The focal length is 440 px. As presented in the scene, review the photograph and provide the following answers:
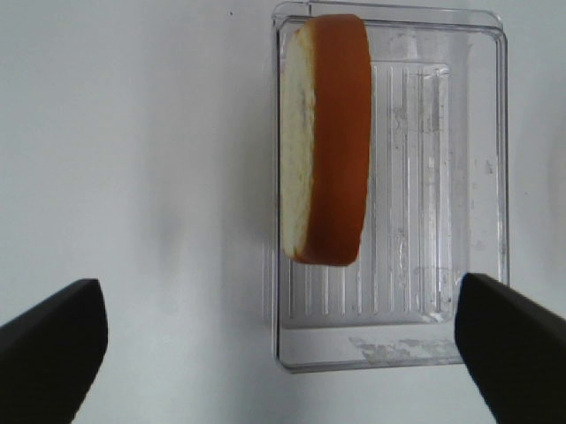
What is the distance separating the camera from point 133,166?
0.877 ft

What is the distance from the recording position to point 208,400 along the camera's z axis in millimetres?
268

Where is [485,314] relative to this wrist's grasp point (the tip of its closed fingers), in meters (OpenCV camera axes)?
(0.049, -0.002, -0.015)

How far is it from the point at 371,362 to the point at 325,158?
191mm

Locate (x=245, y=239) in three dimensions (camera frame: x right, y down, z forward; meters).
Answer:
(-0.023, 0.030, 0.276)

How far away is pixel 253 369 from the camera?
27.3 centimetres

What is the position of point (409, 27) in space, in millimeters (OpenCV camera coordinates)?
(73, -94, 251)

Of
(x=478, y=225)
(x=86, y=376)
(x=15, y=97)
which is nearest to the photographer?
(x=86, y=376)

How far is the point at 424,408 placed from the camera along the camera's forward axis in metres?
0.29

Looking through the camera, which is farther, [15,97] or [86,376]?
[15,97]

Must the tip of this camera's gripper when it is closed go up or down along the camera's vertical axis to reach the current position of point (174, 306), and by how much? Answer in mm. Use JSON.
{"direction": "down", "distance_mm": 38}

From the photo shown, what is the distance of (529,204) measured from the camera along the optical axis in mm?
306

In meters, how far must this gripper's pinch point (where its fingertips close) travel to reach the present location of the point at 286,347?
0.17

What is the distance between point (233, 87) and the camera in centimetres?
27.8

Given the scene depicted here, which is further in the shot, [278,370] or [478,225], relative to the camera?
[478,225]

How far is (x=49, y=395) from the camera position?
9.5cm

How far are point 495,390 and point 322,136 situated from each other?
0.280 feet

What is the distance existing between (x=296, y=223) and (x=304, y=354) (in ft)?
0.47

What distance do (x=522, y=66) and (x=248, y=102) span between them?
0.639ft

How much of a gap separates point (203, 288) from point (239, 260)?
0.03 metres

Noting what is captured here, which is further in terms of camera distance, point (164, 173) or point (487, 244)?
point (487, 244)

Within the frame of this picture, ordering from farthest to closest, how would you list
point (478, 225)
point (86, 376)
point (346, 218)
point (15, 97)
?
point (478, 225), point (15, 97), point (346, 218), point (86, 376)

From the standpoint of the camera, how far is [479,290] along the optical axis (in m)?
0.11

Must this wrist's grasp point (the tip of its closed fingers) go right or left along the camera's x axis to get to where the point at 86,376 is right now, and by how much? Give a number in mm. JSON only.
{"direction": "left", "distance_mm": 48}

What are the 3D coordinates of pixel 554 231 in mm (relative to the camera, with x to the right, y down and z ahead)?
(190, 27, 308)

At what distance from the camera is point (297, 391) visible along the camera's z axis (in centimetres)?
27.7

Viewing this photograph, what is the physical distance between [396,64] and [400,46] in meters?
0.02
